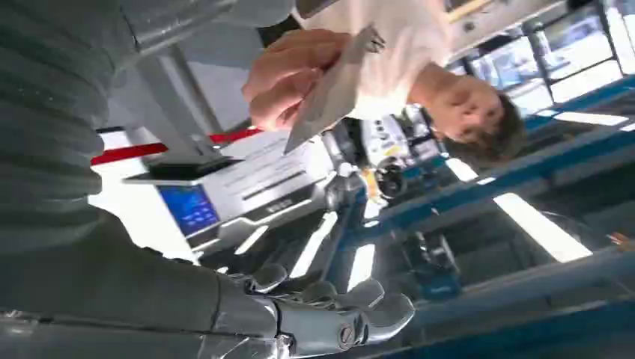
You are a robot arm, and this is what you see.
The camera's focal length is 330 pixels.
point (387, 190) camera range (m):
1.80
